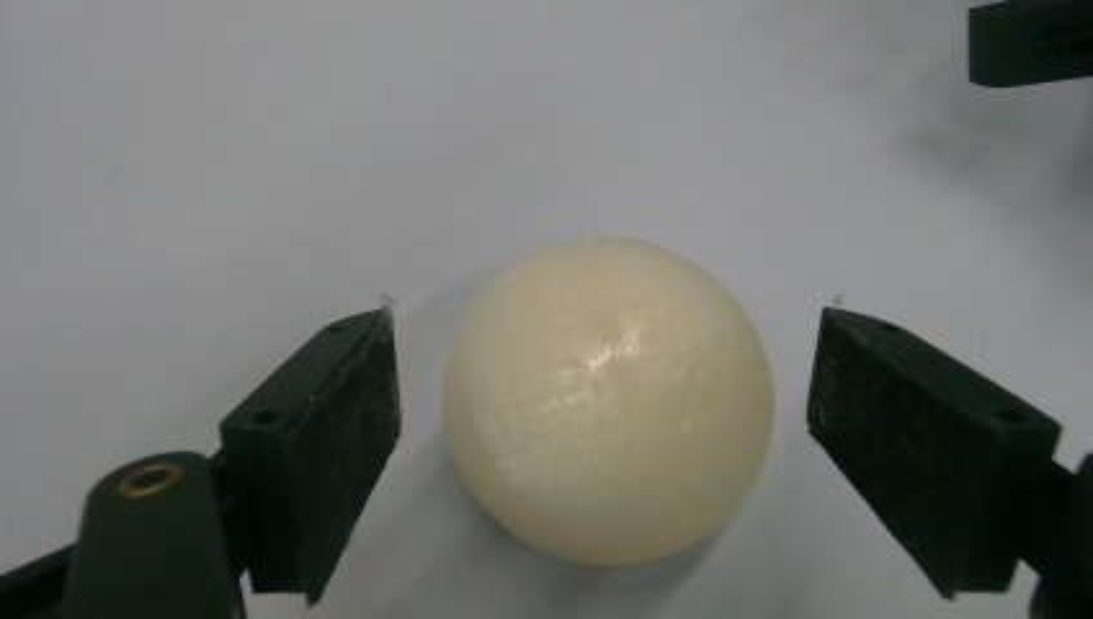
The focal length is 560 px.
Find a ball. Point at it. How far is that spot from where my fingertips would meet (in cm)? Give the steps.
Where the fingertips would meet: at (594, 347), depth ≈ 11.4 cm
Ball: at (609, 393), depth ≈ 10.2 cm
Ahead = object depth - fingertip depth = 10.2 - 11.4 = -1.2 cm
Right of the fingertips ≈ 0.2 cm
Down from the fingertips ≈ 0.8 cm
Total distance = √(ahead² + right² + down²) = √((-1.2)² + 0.2² + 0.8²) = 1.5 cm
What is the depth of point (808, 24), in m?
0.214
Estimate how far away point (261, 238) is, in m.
0.156
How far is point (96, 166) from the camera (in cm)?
16.5
